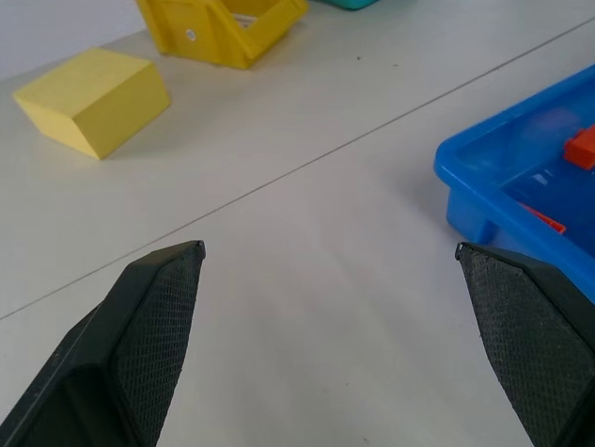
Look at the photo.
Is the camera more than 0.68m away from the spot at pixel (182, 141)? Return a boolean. False
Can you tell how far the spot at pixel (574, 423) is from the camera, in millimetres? Approx. 61mm
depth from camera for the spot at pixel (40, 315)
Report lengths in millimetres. Approx. 223mm
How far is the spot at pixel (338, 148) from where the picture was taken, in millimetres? Approx. 303mm
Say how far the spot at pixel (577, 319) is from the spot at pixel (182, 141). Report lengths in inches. Approx. 12.7in
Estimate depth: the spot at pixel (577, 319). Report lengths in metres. Approx. 0.061m
